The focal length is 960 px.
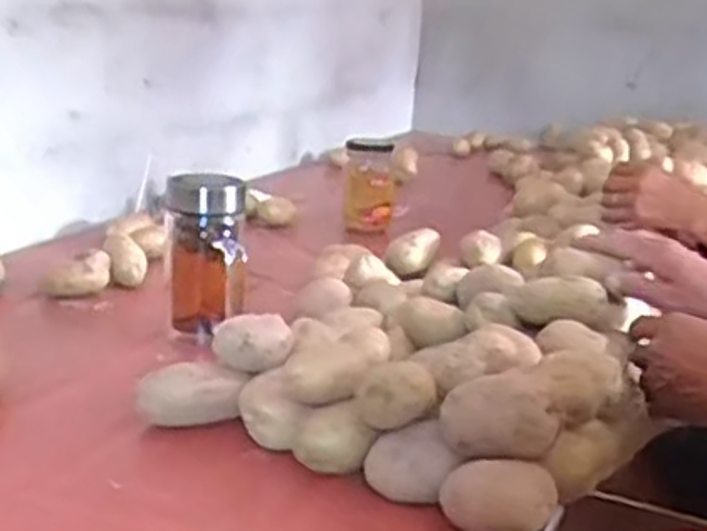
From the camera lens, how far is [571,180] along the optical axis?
147.0 cm

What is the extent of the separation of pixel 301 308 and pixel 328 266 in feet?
0.519

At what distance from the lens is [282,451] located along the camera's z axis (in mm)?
719

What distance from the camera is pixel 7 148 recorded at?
48.50 inches

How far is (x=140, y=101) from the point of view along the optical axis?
1.388m

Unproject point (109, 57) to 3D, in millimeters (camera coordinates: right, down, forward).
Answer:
(-335, -286, 1331)

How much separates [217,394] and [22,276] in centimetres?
41.6

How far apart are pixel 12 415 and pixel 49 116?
585mm

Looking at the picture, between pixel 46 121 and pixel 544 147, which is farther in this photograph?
pixel 544 147

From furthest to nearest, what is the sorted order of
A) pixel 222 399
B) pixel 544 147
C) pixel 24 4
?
pixel 544 147 → pixel 24 4 → pixel 222 399

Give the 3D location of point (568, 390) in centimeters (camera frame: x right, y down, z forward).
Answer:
(15.1, 8.8, 67.4)

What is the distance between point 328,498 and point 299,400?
7.6 centimetres

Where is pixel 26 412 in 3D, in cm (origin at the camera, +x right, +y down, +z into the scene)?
(-26.8, 12.0, 79.2)

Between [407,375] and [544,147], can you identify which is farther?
[544,147]

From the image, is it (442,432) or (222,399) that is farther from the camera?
(222,399)

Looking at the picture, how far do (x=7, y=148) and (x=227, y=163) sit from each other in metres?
0.424

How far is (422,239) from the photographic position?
1068 mm

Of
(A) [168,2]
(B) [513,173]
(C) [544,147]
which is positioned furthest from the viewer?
(C) [544,147]

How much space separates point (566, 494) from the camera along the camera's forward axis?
2.197ft

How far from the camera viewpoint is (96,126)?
131.5 centimetres

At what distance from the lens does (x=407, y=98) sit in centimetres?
254.5

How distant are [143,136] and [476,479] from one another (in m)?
0.924

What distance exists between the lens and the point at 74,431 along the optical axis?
0.757 metres
